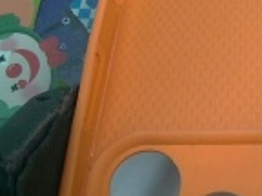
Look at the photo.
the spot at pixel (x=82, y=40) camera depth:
156mm
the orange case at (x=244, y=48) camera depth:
84mm
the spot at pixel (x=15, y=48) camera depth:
158mm
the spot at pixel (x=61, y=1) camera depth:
162mm
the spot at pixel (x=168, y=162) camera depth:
151mm
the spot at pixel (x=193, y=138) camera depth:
79mm
